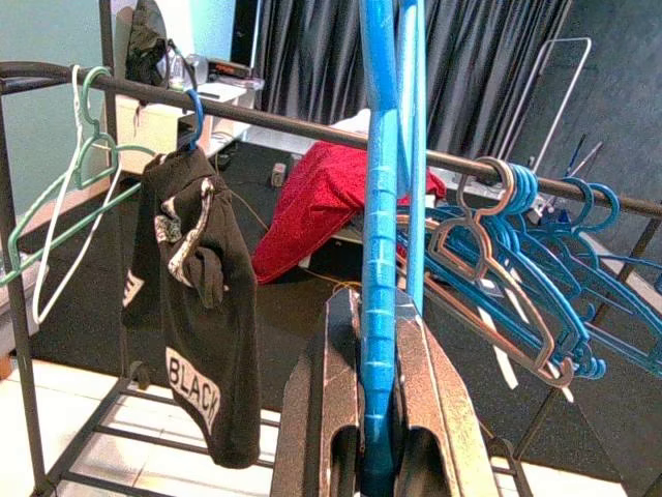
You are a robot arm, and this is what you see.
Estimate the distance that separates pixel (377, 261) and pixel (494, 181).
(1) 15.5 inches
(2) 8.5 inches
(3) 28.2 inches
1
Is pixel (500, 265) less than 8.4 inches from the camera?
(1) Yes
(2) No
2
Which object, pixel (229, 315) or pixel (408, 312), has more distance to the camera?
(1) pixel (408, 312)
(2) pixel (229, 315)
2
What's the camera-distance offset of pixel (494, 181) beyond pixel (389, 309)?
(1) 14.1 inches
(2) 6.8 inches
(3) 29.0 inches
1
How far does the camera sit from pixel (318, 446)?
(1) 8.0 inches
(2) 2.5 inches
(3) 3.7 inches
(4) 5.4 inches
2
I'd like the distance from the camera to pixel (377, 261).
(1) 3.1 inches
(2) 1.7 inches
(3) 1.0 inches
1
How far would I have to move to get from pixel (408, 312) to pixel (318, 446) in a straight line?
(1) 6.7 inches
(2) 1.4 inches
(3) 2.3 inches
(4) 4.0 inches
2
